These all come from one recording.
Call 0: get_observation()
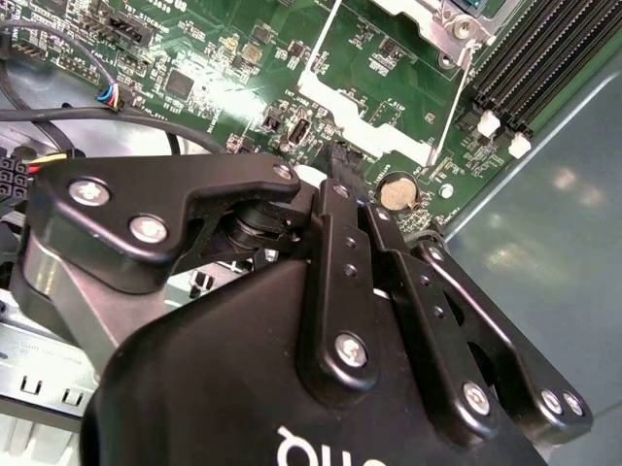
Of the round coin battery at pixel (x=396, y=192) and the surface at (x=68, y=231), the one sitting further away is the round coin battery at pixel (x=396, y=192).
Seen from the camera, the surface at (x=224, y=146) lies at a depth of 201 mm.
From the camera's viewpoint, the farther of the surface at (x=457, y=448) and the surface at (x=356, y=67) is the surface at (x=356, y=67).
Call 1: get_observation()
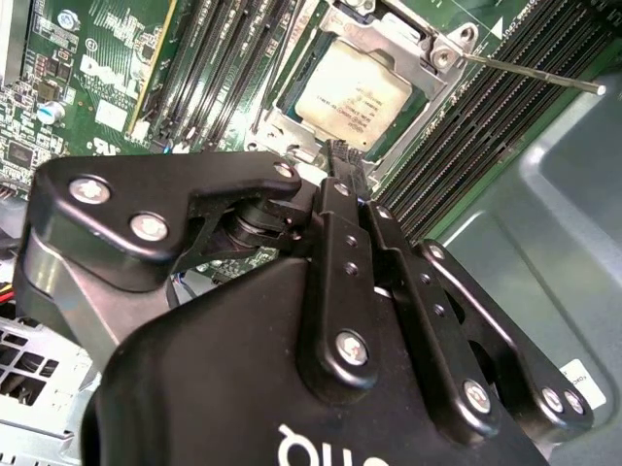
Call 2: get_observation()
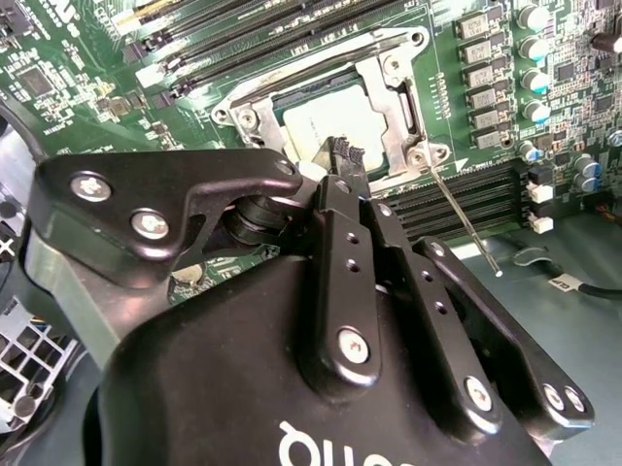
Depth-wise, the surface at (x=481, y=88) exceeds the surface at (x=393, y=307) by 76 mm.
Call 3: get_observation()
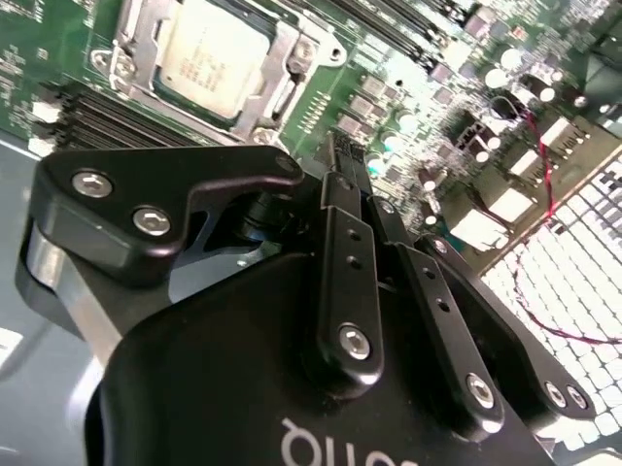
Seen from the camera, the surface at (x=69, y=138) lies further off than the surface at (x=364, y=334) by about 127 mm.
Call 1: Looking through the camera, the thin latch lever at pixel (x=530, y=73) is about 130 mm away.
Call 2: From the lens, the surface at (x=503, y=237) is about 225 mm away.
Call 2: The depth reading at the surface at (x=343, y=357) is 64 mm.
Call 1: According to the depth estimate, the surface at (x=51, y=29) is 166 mm from the camera.
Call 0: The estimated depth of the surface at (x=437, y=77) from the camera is 180 mm.
